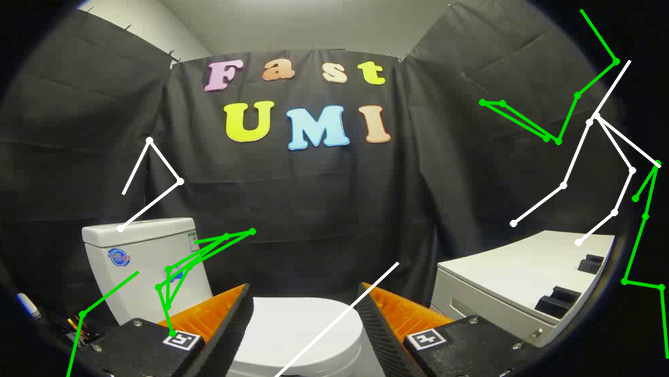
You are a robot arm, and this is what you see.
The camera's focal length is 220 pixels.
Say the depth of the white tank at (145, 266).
0.289 m
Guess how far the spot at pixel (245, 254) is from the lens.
1.020 m
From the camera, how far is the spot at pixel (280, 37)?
2.224 m
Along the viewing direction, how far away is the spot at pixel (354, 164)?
1.216 m
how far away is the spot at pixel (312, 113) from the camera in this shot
1.263 m
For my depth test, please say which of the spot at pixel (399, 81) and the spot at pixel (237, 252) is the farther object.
The spot at pixel (399, 81)
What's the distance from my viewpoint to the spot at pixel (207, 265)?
0.961 m
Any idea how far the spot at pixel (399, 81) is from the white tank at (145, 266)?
1.715 m
